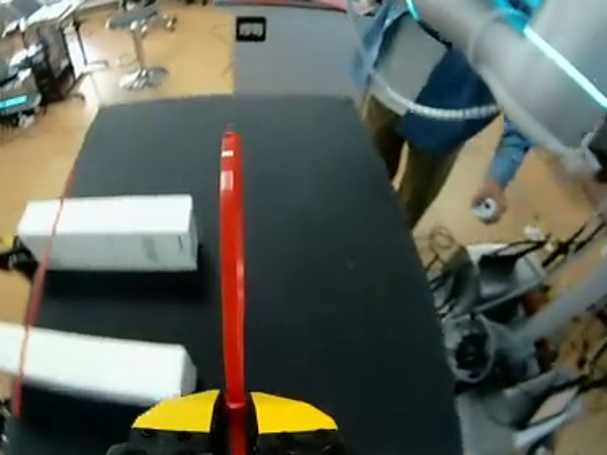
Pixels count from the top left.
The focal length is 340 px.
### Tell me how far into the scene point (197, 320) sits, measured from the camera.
Approx. 467 millimeters.

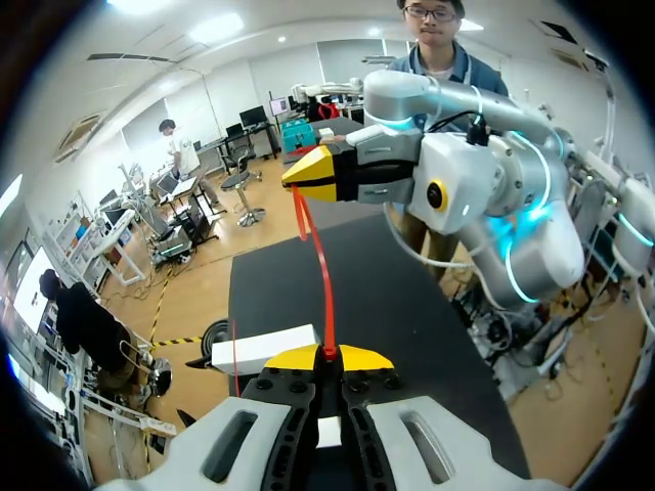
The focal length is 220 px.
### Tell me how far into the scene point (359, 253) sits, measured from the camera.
Approx. 779 millimeters.

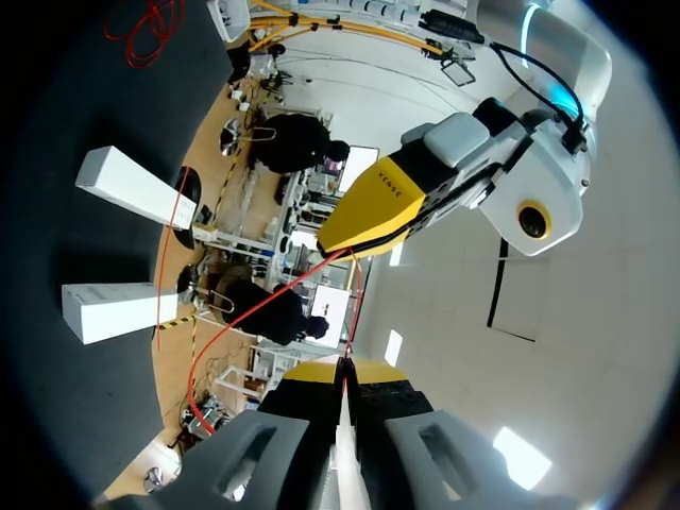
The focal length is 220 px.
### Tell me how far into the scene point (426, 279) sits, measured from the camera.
Approx. 3156 millimeters.

